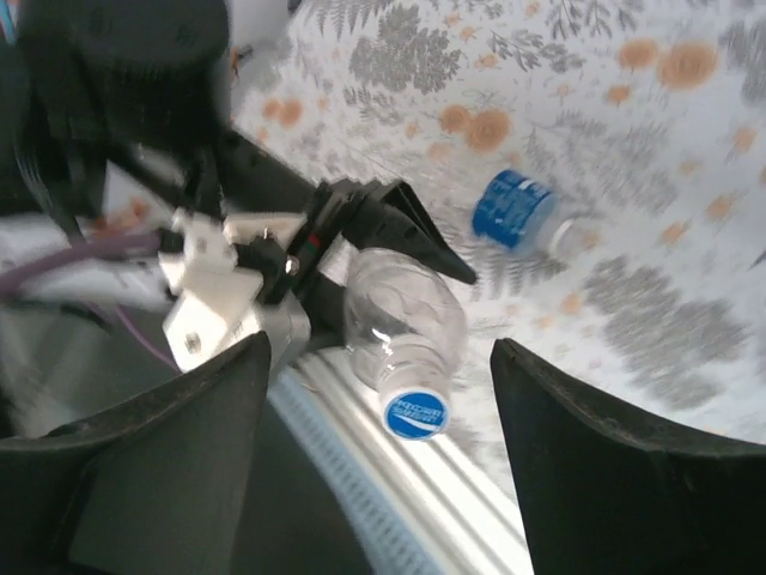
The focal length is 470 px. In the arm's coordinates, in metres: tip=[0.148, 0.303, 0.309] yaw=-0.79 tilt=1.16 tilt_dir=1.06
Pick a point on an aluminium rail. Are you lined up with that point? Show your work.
Aluminium rail: pixel (395, 502)
Spot straight below the gripper: (570, 372)
Offset right in the picture ≈ -0.171 m
Offset up in the picture ≈ -0.123 m
Picture right, in the arm's axes = (cos(yaw), sin(yaw)) = (cos(-0.79), sin(-0.79)) = (0.704, -0.710)
Picture up, in the arm's axes = (-sin(yaw), cos(yaw)) = (0.710, 0.704)
Move = offset right * picture right + offset up * picture up = -0.171 * (0.704, -0.710) + (-0.123) * (0.710, 0.704) = (-0.208, 0.035) m
Target = tip + move = (0.148, 0.303) + (-0.208, 0.035) = (-0.060, 0.338) m
Distance to move = sqrt((-0.208)^2 + 0.035^2) = 0.211 m
Lined up (within 0.02 m)? 0.211 >= 0.02, so no
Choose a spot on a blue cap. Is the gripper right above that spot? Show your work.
Blue cap: pixel (414, 413)
Spot straight below the gripper: (570, 372)
Offset right in the picture ≈ -0.013 m
Offset up in the picture ≈ -0.023 m
Picture right, in the arm's axes = (cos(yaw), sin(yaw)) = (cos(-0.79), sin(-0.79)) = (0.704, -0.710)
Picture up, in the arm's axes = (-sin(yaw), cos(yaw)) = (0.710, 0.704)
Move = offset right * picture right + offset up * picture up = -0.013 * (0.704, -0.710) + (-0.023) * (0.710, 0.704) = (-0.025, -0.007) m
Target = tip + move = (0.148, 0.303) + (-0.025, -0.007) = (0.123, 0.296) m
Distance to move = sqrt((-0.025)^2 + (-0.007)^2) = 0.026 m
Lined up (within 0.02 m)? 0.026 >= 0.02, so no
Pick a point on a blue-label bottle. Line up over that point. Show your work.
Blue-label bottle: pixel (517, 211)
Spot straight below the gripper: (570, 372)
Offset right in the picture ≈ -0.020 m
Offset up in the picture ≈ 0.127 m
Picture right, in the arm's axes = (cos(yaw), sin(yaw)) = (cos(-0.79), sin(-0.79)) = (0.704, -0.710)
Picture up, in the arm's axes = (-sin(yaw), cos(yaw)) = (0.710, 0.704)
Move = offset right * picture right + offset up * picture up = -0.020 * (0.704, -0.710) + 0.127 * (0.710, 0.704) = (0.076, 0.104) m
Target = tip + move = (0.148, 0.303) + (0.076, 0.104) = (0.224, 0.407) m
Distance to move = sqrt(0.076^2 + 0.104^2) = 0.129 m
Lined up already (within 0.02 m)? 0.129 >= 0.02, so no
